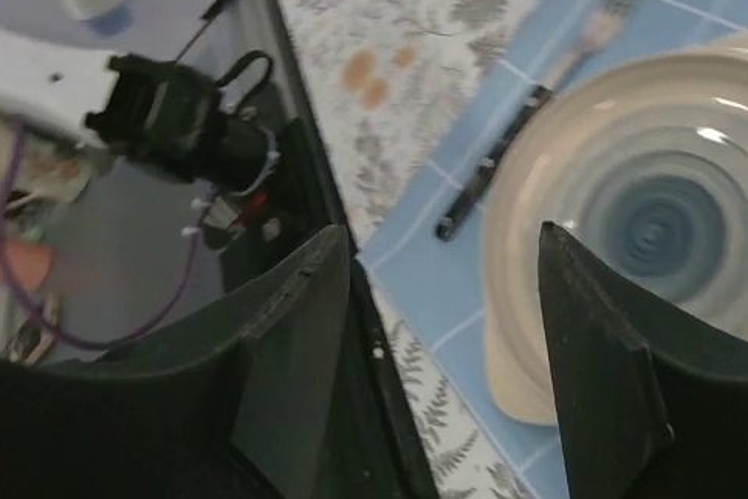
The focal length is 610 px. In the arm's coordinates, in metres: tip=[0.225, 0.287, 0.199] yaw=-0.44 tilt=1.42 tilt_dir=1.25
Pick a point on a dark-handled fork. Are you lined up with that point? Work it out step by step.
Dark-handled fork: at (601, 30)
Going straight down, the gripper lands at: (679, 355)
Gap right in the image ≈ -0.013 m
Gap up in the image ≈ 0.195 m
Image right, in the arm's axes = (cos(yaw), sin(yaw)) = (cos(-0.44), sin(-0.44)) = (0.905, -0.426)
Image up, in the arm's axes = (-sin(yaw), cos(yaw)) = (0.426, 0.905)
Move = gap right × image right + gap up × image up = -0.013 × (0.905, -0.426) + 0.195 × (0.426, 0.905) = (0.071, 0.182) m
Target = tip + move = (0.225, 0.287) + (0.071, 0.182) = (0.296, 0.469) m
Distance to move = √(0.071² + 0.182²) = 0.195 m
Lined up (within 0.02 m)? 0.195 ≥ 0.02, so no
